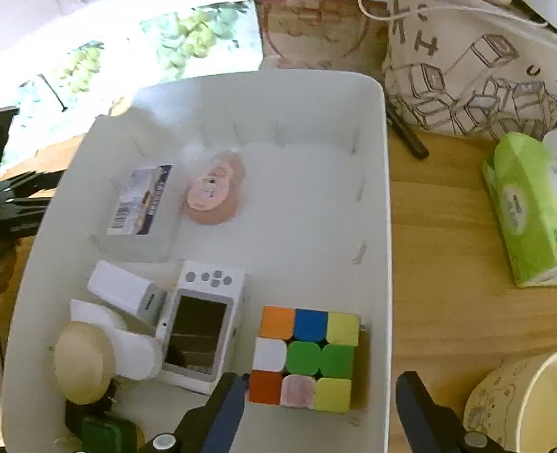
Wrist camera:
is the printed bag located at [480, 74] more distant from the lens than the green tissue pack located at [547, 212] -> Yep
